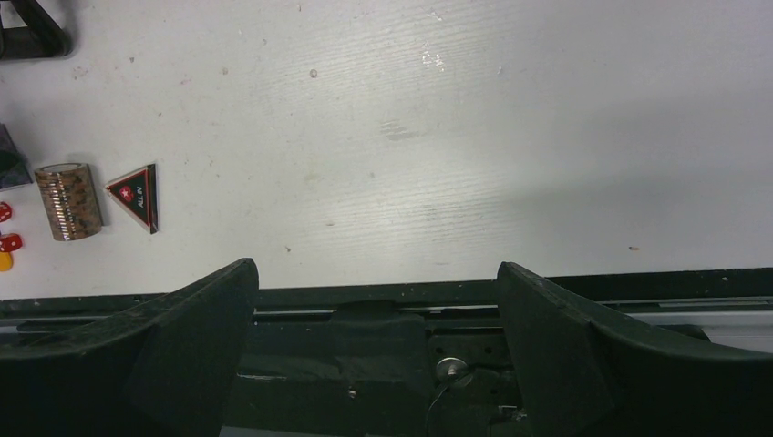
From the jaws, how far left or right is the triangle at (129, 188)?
Left by 0.239 m
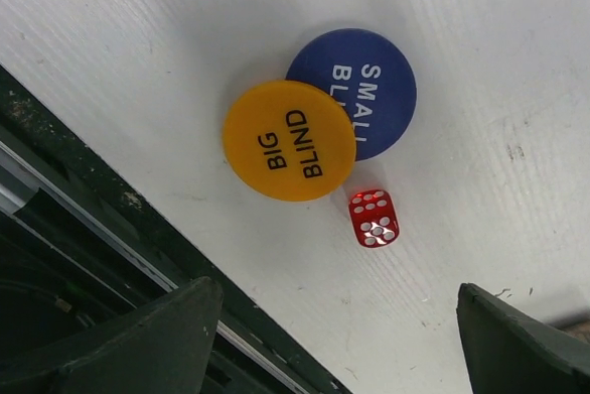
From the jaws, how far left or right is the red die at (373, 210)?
Right by 0.013 m
